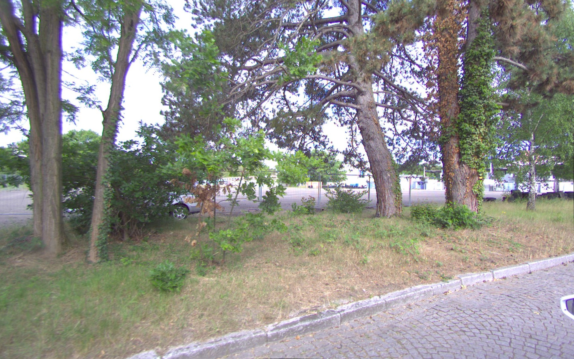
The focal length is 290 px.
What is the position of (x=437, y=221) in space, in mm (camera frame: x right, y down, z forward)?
(4084, 1062, 8129)

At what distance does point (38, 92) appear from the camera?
4664 mm

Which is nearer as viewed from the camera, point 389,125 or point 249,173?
point 249,173

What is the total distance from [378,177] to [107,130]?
785 centimetres

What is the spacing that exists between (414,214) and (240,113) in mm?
8449

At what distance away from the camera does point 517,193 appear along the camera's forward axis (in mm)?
20599

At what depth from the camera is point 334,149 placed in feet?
53.4

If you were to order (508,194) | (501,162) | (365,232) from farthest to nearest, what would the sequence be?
(508,194), (501,162), (365,232)

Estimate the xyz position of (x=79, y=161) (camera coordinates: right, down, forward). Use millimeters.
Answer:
(-4766, -429, 6691)

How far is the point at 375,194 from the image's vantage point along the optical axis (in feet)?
33.3

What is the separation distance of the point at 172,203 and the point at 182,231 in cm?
168

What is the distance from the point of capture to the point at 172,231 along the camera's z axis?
296 inches

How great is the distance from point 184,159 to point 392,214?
754 centimetres

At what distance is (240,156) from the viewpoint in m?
3.76

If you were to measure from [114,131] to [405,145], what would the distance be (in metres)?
13.2

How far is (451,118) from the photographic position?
8531mm

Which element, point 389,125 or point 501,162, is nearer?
point 389,125

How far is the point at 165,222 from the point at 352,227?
5141mm

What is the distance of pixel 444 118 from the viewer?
867 cm

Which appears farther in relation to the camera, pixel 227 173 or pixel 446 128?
pixel 446 128

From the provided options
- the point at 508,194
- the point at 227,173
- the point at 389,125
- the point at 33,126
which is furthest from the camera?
the point at 508,194

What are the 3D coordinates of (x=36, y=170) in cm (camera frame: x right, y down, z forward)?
(-423, -18, 492)

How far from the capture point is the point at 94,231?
467cm
